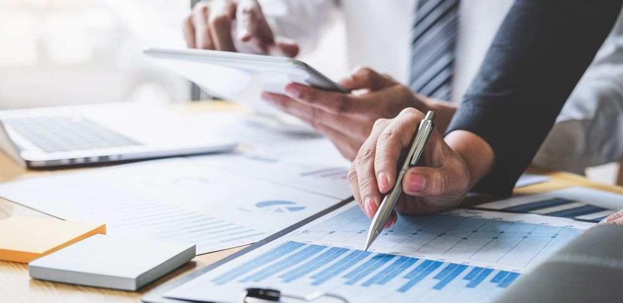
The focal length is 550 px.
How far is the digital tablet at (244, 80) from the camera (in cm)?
72.8
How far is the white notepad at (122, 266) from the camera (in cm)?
40.6
